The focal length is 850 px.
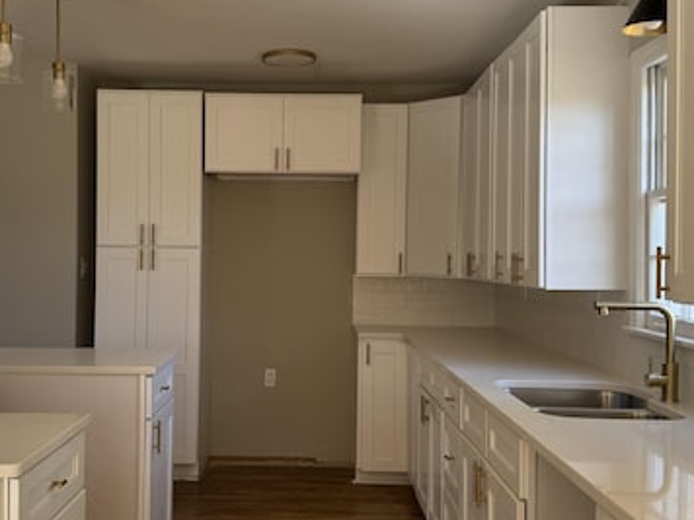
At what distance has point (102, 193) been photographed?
4.78 m

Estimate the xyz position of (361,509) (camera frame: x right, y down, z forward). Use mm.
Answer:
(73, 1312, 4496)

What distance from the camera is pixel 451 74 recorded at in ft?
16.8

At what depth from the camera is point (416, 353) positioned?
14.6ft

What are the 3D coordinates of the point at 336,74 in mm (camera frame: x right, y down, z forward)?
(-67, -1103, 5073)

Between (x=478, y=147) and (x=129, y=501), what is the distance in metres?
2.34

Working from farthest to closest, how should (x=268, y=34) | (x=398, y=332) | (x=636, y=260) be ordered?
(x=398, y=332) → (x=268, y=34) → (x=636, y=260)

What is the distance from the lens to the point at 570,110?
3.05m

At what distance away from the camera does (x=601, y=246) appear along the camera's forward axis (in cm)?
308

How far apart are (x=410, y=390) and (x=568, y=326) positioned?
1184mm

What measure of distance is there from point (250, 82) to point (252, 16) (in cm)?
142

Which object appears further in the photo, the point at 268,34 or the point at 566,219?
the point at 268,34

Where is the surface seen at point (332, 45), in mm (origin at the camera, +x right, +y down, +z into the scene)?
(-78, -1099, 4364)

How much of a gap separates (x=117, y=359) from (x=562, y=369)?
1755mm

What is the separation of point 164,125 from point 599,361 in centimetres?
271

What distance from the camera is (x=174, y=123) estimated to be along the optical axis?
4791 mm

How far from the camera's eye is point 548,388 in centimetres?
301

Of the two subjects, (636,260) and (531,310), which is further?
(531,310)

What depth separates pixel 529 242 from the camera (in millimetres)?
3236

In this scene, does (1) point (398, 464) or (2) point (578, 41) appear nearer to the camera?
(2) point (578, 41)

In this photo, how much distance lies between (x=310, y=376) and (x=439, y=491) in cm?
198

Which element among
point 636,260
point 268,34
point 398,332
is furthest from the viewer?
point 398,332

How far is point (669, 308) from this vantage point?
8.95 feet
